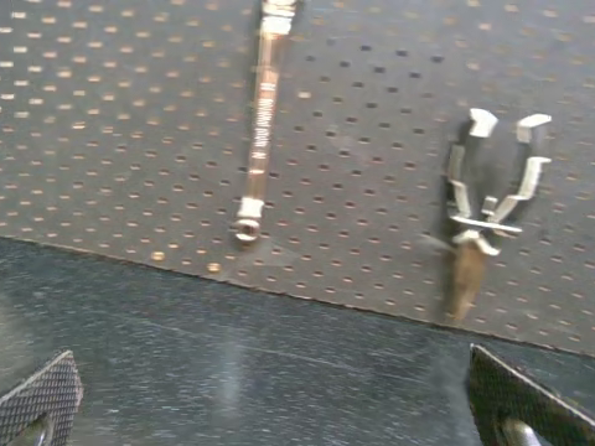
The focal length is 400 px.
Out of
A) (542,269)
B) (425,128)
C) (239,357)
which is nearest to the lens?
(239,357)

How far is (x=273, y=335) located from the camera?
1.033ft

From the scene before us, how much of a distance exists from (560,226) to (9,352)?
1.363 feet

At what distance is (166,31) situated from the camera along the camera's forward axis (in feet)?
0.978

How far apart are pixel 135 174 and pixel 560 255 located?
0.354 metres

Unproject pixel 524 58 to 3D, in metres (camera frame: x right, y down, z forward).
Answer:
(0.158, -0.115, 0.294)

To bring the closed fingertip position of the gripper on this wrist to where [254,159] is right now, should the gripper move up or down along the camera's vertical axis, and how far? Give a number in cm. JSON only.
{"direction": "up", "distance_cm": 8.6}

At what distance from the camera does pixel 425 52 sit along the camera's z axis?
29.5 centimetres

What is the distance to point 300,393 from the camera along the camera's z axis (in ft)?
0.896

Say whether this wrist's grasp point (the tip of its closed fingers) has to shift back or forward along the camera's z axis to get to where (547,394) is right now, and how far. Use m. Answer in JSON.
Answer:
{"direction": "back", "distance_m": 0.020}

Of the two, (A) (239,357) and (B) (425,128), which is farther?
(B) (425,128)

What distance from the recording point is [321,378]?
11.30 inches

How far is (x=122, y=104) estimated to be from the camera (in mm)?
316

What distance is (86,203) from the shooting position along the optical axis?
34.4 centimetres

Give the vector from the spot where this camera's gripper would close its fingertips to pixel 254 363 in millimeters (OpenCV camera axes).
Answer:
(-23, 66, 192)

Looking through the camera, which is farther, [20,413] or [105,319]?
[105,319]

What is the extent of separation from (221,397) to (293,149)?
0.620 ft

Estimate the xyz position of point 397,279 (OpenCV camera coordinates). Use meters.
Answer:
(0.084, 0.048, 0.349)

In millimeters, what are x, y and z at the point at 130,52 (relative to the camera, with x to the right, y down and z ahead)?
(-131, -134, 304)

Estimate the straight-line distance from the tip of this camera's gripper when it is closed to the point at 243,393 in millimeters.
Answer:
187

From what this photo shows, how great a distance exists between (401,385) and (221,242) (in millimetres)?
181

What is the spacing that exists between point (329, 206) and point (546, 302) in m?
0.197

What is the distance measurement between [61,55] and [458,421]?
402mm

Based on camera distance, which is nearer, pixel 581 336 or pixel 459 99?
pixel 459 99

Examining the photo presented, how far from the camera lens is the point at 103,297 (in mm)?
316

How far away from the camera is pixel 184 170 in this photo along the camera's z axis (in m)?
0.330

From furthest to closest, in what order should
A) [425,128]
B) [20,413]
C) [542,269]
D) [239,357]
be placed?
[542,269] → [425,128] → [239,357] → [20,413]
